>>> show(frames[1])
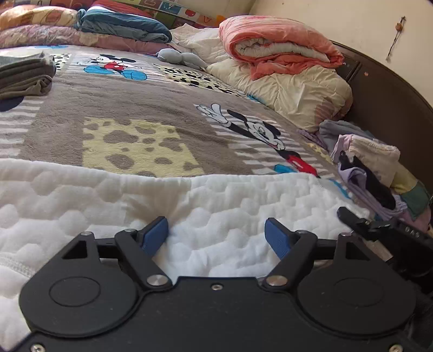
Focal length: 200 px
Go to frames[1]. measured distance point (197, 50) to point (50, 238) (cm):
120.8
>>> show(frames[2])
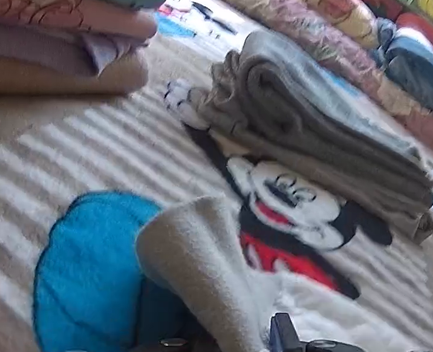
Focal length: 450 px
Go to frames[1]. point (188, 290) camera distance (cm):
5.6
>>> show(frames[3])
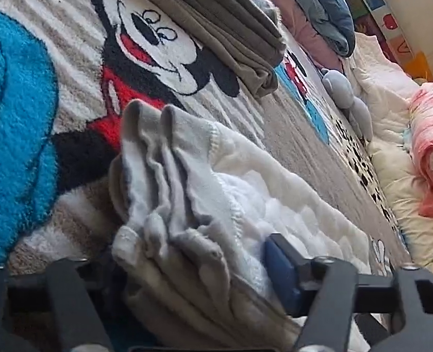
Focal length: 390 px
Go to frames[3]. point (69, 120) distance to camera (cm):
15.8
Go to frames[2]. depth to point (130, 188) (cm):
24.6
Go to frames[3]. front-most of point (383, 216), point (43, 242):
point (43, 242)
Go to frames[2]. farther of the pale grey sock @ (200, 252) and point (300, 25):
point (300, 25)
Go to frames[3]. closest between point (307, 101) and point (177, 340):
point (177, 340)
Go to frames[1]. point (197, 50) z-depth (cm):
102.4
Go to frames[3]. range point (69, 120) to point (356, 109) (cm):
106.5
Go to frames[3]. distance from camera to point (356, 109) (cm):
108.9
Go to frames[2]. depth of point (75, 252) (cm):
18.4
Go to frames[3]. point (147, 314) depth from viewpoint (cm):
12.2
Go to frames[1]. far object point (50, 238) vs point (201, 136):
point (201, 136)
